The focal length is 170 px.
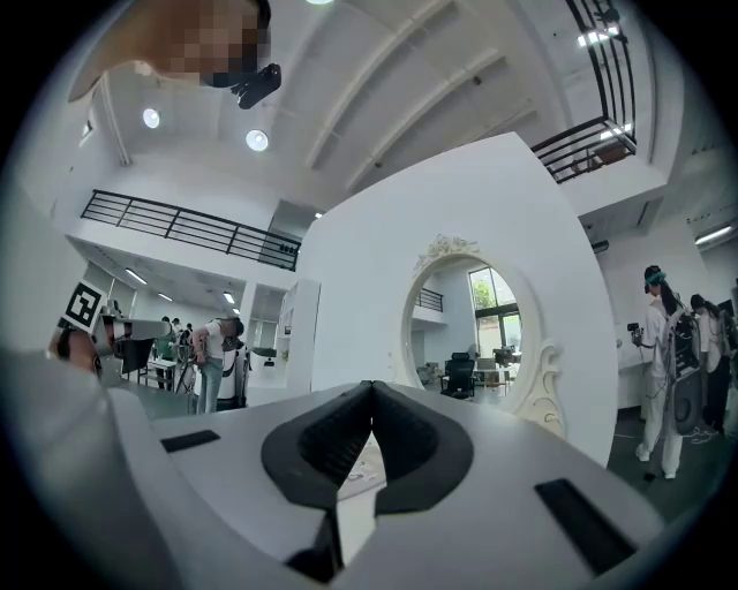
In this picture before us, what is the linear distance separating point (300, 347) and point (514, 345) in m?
1.722

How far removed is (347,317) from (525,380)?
3.462 feet

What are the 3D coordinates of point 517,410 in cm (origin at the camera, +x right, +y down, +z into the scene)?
(38.1, 30.7, 32.8)

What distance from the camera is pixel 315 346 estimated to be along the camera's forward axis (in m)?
1.669

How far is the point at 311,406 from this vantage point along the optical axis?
0.245 ft

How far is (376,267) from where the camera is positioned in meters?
1.054

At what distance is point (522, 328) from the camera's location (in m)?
0.385

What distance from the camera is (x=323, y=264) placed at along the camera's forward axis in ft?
6.640

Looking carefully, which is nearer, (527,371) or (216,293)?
(527,371)

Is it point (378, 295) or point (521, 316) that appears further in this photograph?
point (378, 295)

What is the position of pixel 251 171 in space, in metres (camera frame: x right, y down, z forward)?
(-3.278, -3.364, 3.554)

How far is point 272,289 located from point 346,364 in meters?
3.213

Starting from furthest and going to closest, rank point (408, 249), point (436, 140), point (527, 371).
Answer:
point (436, 140), point (408, 249), point (527, 371)

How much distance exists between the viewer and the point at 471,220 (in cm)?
59.8

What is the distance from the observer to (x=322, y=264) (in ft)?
6.805

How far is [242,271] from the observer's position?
314.1 cm

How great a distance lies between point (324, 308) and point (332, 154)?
16.105ft

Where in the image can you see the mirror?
[473,340]
